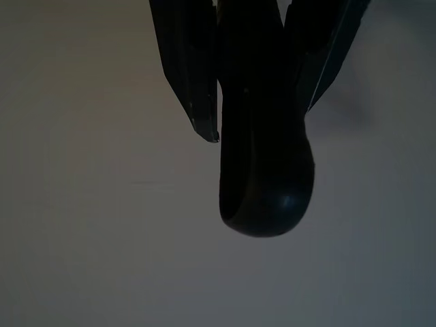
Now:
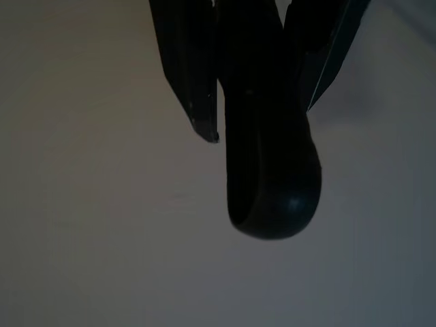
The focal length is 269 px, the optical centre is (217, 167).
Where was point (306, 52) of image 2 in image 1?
on the gripper
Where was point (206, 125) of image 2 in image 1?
on the gripper
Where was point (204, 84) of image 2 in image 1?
on the gripper
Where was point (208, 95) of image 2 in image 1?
on the gripper
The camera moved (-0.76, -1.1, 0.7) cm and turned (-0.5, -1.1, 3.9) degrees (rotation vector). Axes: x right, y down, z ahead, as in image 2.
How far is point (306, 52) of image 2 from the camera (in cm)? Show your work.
In image 1: it moves with the camera, so can't triangulate
Estimated depth ≈ 6.9 cm
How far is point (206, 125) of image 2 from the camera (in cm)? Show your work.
In image 1: it moves with the camera, so can't triangulate
Estimated depth ≈ 8.5 cm
